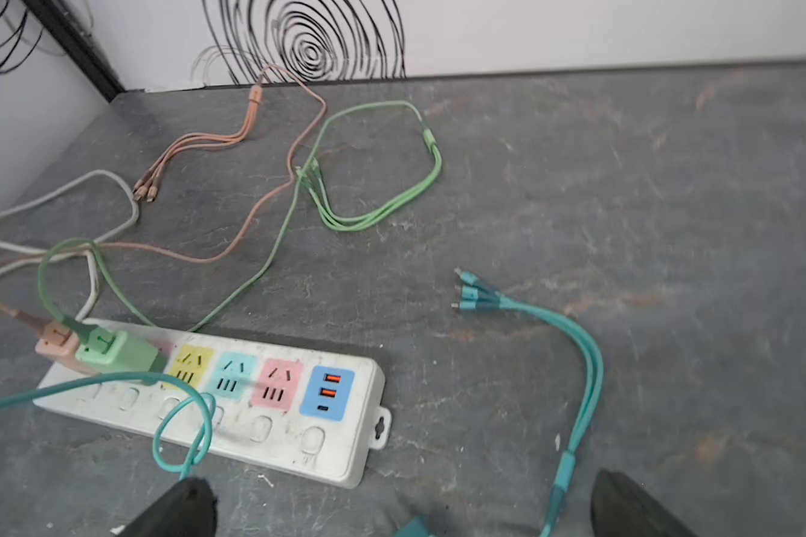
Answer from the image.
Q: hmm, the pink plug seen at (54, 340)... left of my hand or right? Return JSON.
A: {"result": "left"}
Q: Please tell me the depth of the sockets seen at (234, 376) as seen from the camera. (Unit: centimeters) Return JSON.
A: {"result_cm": 31.3}
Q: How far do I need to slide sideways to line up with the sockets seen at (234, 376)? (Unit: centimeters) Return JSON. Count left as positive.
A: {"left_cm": 12.6}
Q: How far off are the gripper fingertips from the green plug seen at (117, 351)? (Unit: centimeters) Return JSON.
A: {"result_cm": 28.8}
